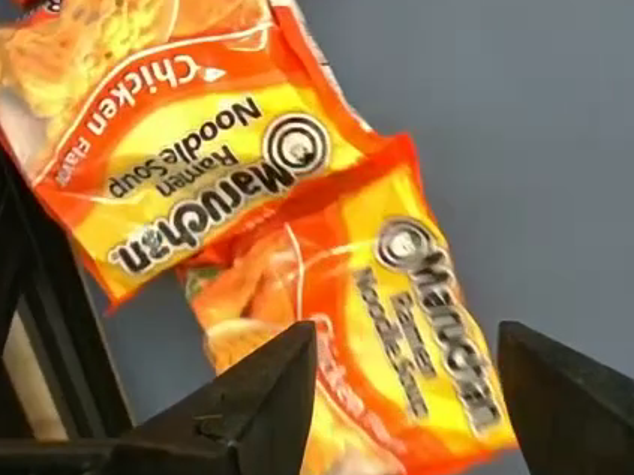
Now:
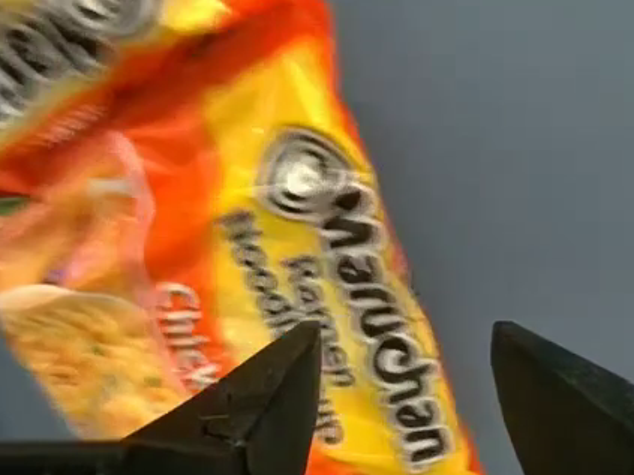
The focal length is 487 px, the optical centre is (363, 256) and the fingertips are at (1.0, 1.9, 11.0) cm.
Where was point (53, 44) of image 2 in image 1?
[260, 178]
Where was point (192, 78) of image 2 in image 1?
[335, 192]
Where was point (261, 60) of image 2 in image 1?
[376, 179]
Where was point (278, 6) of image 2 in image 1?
[385, 150]
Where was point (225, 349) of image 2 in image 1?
[351, 357]
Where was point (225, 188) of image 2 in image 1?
[353, 253]
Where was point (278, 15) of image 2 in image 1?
[385, 155]
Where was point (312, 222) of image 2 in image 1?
[407, 272]
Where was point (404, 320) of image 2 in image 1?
[467, 332]
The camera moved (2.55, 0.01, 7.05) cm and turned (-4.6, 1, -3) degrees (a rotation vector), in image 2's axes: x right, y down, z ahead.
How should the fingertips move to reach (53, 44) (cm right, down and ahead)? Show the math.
In image 1: (260, 178)
Lens distortion: small
Corrected for the turn = (260, 178) rotated by (4.6, -1, 3) degrees = (255, 131)
Disparity in x = 255 - 53 = 202 px
Pixels from centre = 255 - 363 = -108 px
Depth = (focal length * move right - pixels from centre * move ahead) / disparity = (487 * 2.55 - (-108) * 7.05) / 202 = (1241.85 - (-761.4)) / 202 = 2003.25 / 202 = 9.9 cm
Right of the camera = (x - centre x) * depth / focal length = (53 - 363) * 9.9 / 487 = -6.3 cm
Down from the camera = (y - centre y) * depth / focal length = (44 - 256) * 9.9 / 487 = -4.3 cm
From the fingertips = (right, down, depth) - fingertips = (-6.3, -4.3, 9.9) - (1.0, 1.9, 11.0) = (-7.3, -6.2, -1.1) cm
Would closing now pinch that exact spot? no
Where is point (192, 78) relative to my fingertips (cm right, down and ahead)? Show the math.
In image 1: (335, 192)
Lens distortion: small
Corrected for the turn = (335, 192) rotated by (4.6, -1, 3) degrees = (330, 150)
Disparity in x = 330 - 192 = 138 px
Pixels from centre = 330 - 363 = -33 px
Depth = (focal length * move right - pixels from centre * move ahead) / disparity = (487 * 2.55 - (-33) * 7.05) / 138 = (1241.85 - (-232.65)) / 138 = 1474.5 / 138 = 10.7 cm
Right of the camera = (x - centre x) * depth / focal length = (192 - 363) * 10.7 / 487 = -3.8 cm
Down from the camera = (y - centre y) * depth / focal length = (78 - 256) * 10.7 / 487 = -3.9 cm
From the fingertips = (right, down, depth) - fingertips = (-3.8, -3.9, 10.7) - (1.0, 1.9, 11.0) = (-4.8, -5.8, -0.3) cm
Would closing now pinch that exact spot? no
